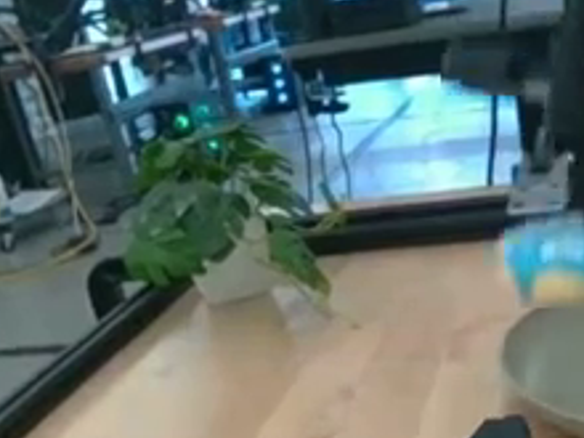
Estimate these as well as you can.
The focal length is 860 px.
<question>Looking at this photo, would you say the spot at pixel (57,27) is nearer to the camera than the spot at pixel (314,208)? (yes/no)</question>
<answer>no</answer>
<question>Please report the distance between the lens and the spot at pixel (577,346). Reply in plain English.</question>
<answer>Judging by eye, the spot at pixel (577,346) is 48.3 centimeters from the camera.</answer>
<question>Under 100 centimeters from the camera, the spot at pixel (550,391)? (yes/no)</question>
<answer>yes</answer>
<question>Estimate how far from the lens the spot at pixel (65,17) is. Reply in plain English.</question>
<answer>The spot at pixel (65,17) has a depth from the camera of 423.6 centimeters.</answer>
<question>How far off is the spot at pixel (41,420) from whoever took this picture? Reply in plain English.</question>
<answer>The estimated depth of the spot at pixel (41,420) from the camera is 57.9 centimeters.</answer>
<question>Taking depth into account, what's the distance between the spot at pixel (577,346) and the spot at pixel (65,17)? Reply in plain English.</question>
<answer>A straight line from the spot at pixel (577,346) to the spot at pixel (65,17) would be 404.7 centimeters long.</answer>
